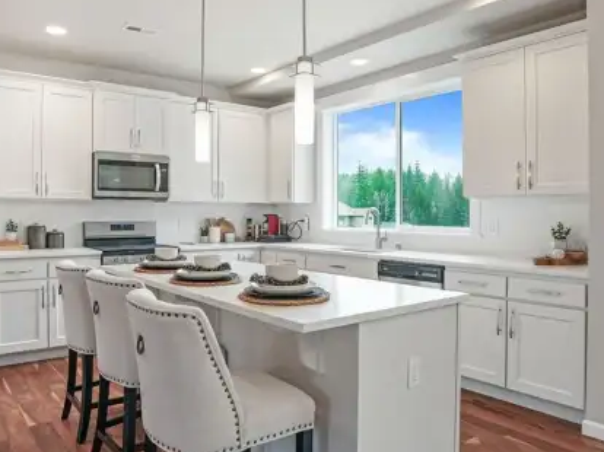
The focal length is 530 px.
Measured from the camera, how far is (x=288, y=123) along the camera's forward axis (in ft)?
18.5

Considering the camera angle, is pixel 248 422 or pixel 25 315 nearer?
pixel 248 422

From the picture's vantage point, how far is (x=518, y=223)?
157 inches

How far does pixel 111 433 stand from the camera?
2960 mm

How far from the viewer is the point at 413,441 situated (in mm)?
2068

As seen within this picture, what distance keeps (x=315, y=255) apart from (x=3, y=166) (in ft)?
9.06

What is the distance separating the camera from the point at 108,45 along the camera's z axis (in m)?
4.37

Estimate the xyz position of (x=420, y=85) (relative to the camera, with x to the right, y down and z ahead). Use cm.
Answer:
(100, -119, 453)

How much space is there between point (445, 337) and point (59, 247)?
3.67 metres

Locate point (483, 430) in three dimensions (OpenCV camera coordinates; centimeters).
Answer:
(101, 114, 309)

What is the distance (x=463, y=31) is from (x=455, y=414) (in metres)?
2.81

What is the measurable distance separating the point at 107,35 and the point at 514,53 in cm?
303

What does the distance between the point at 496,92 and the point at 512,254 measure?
1.18 meters

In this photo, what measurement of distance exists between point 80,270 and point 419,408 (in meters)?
1.76

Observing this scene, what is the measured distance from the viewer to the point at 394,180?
506 cm

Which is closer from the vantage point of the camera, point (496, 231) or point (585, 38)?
point (585, 38)

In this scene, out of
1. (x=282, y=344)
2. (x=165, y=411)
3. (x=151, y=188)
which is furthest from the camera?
(x=151, y=188)

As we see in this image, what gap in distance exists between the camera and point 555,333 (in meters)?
3.18

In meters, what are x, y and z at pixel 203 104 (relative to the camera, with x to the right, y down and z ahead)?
(-0.55, -0.68, 2.90)

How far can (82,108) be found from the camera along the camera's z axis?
15.2 feet

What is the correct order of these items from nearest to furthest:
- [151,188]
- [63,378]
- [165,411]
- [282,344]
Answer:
1. [165,411]
2. [282,344]
3. [63,378]
4. [151,188]

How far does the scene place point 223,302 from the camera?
6.55ft
